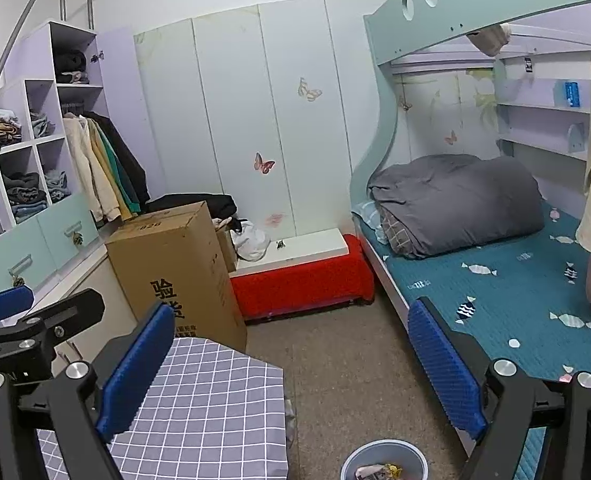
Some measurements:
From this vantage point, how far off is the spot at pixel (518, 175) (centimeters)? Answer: The camera is 132.3 centimeters from the spot at pixel (518, 175).
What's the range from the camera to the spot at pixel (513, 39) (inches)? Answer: Somewhere near 52.3 inches.
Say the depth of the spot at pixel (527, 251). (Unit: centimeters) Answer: Estimated at 123.5 centimeters.
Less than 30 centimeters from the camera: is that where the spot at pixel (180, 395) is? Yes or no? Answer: no
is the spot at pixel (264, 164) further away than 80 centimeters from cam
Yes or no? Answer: yes
